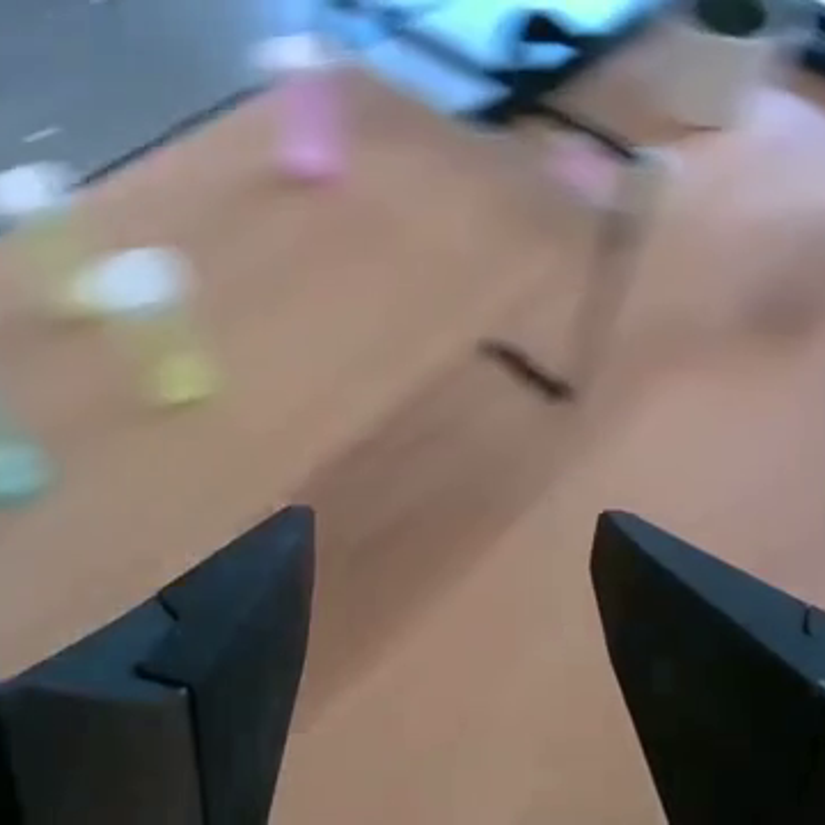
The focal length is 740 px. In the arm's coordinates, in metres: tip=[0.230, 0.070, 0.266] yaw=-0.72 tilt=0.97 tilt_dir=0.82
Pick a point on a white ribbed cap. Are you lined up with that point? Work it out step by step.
White ribbed cap: at (24, 193)
Spot straight below the gripper: (393, 815)
Error right in the image ≈ -0.138 m
Error up in the image ≈ 0.169 m
Image right, in the arm's axes = (cos(yaw), sin(yaw)) = (cos(-0.72), sin(-0.72)) = (0.752, -0.659)
Image up, in the arm's axes = (-sin(yaw), cos(yaw)) = (0.659, 0.752)
Move = error right × image right + error up × image up = -0.138 × (0.752, -0.659) + 0.169 × (0.659, 0.752) = (0.008, 0.218) m
Goal = tip + move = (0.230, 0.070) + (0.008, 0.218) = (0.238, 0.288) m
Distance to move = √(0.008² + 0.218²) = 0.218 m
Lined up (within 0.02 m)? 0.218 ≥ 0.02, so no
